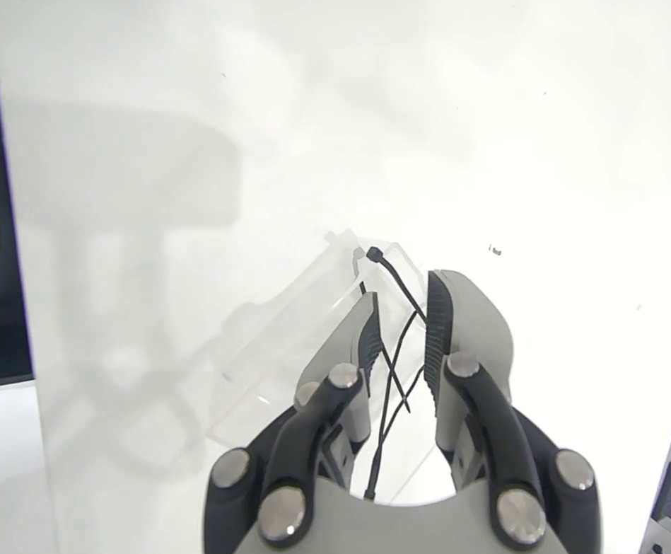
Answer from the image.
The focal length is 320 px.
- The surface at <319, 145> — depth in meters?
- 0.147 m
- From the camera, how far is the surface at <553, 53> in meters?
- 0.170 m
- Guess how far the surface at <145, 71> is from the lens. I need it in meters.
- 0.128 m
